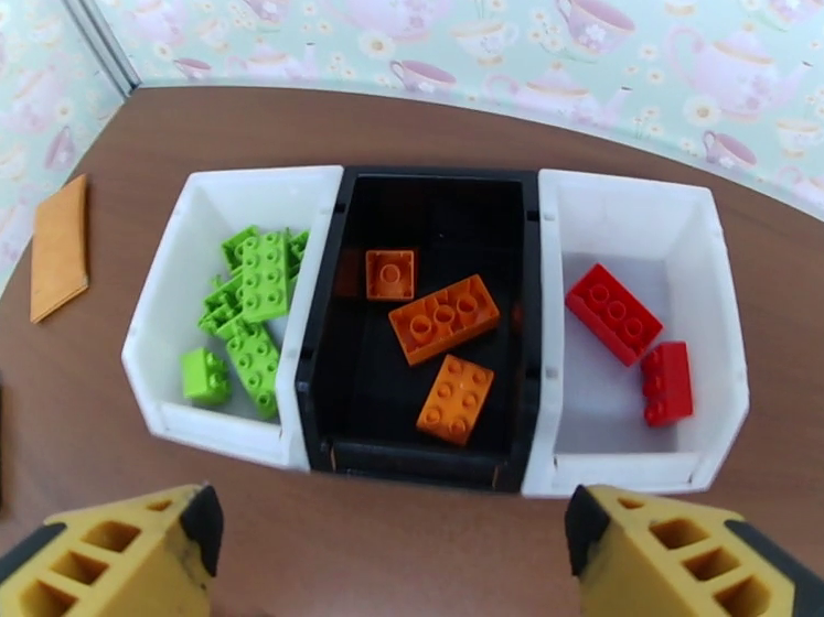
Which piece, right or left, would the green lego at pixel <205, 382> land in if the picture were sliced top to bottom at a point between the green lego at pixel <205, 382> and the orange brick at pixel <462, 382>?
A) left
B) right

A

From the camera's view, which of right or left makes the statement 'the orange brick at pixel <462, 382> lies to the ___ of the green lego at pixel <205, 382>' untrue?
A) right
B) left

B

